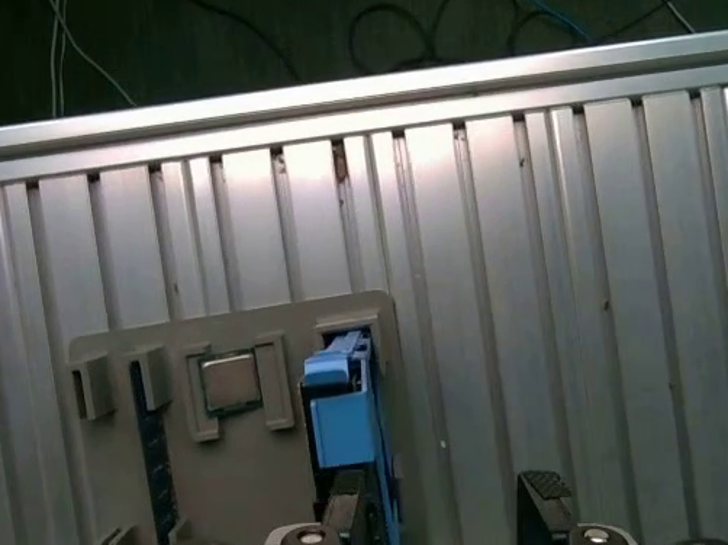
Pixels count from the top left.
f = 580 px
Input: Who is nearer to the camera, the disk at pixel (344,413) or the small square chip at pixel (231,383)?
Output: The disk is the nearer one.
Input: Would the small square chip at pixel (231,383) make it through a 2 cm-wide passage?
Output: no
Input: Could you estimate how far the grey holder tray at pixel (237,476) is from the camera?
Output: Looks like 36.5 cm.
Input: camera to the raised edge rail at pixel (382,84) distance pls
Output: Maybe 37.4 cm.
